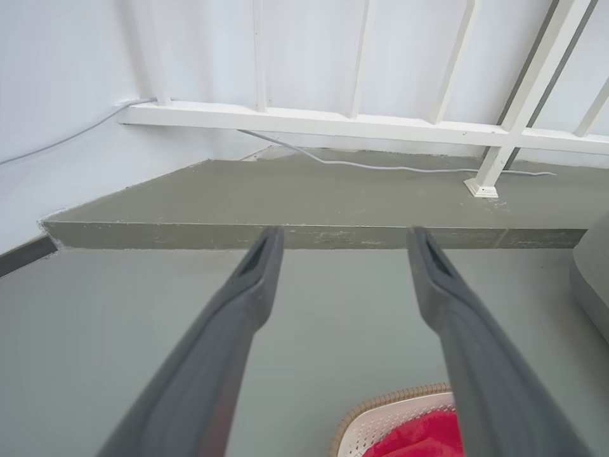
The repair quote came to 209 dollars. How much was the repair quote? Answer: The repair quote was 209 dollars.
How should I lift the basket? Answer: Grip it by the rim.
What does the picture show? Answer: A gripper is above a grey floor with a basket holding something red, near a raised grey ledge, a white railing and a thin cable.
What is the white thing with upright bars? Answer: It is a railing.
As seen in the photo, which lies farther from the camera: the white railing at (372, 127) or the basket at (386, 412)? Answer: The white railing is deeper.
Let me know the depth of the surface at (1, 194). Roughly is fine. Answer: Around 56 centimeters.
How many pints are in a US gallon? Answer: There are 8 pints in a US gallon.
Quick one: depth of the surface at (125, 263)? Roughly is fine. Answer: 68 centimeters or so.
